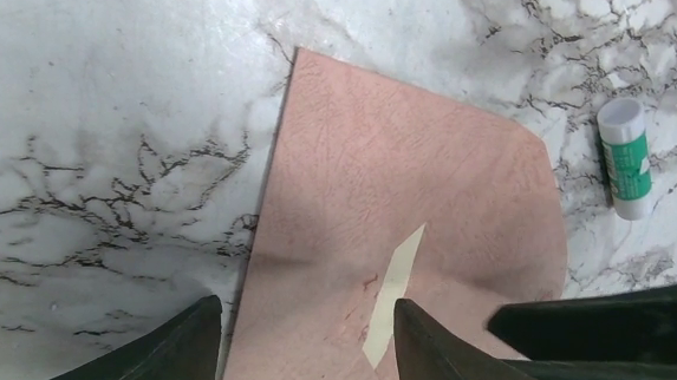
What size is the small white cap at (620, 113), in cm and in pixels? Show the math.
True size ≈ 2.3 cm
Opposite edges: (620, 98), (620, 143)
Size in pixels = 143 - 98 = 45 px
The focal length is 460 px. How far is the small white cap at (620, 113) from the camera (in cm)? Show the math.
Distance = focal length × true size / size in pixels = 460 × 2.3 / 45 = 23.5 cm
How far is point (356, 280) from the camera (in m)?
0.181
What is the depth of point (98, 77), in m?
0.108
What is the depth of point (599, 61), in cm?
21.4
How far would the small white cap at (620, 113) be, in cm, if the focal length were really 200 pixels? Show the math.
Distance = focal length × true size / size in pixels = 200 × 2.3 / 45 = 10.2 cm
